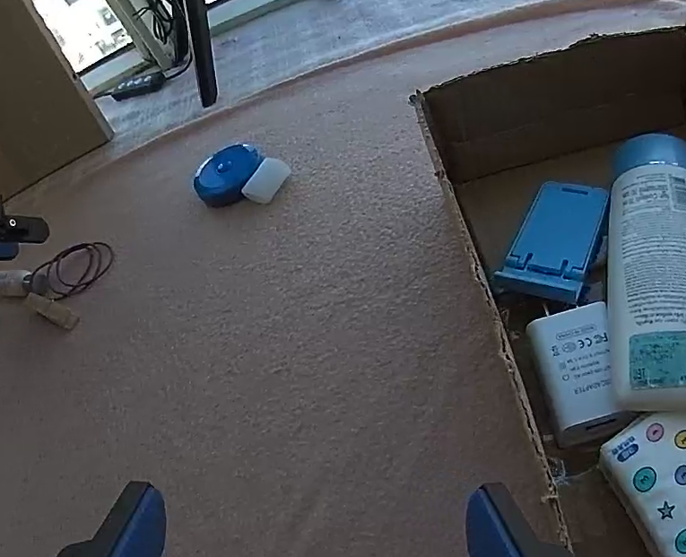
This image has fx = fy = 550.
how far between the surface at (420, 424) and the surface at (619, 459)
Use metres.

0.090 m

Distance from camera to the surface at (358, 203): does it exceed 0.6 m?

no

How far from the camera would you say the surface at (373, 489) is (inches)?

8.5 in

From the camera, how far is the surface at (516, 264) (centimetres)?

23.3 cm

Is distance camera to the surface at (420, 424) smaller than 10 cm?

no

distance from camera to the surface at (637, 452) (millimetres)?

156 mm

